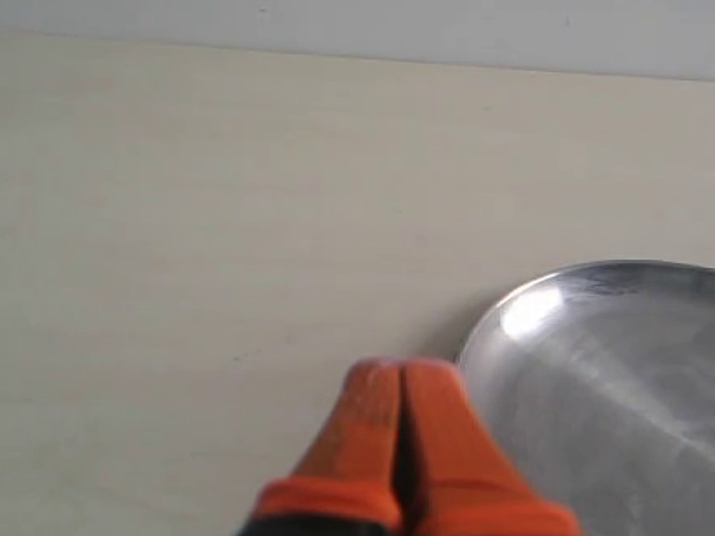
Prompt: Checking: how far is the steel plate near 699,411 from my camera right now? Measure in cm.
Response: 38

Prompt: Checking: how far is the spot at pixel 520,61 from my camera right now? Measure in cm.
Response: 68

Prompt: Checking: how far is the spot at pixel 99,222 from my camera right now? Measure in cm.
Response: 46

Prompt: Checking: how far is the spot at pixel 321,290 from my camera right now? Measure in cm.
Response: 43

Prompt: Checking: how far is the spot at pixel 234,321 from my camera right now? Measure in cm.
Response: 40

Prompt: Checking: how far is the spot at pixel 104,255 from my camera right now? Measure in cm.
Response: 44

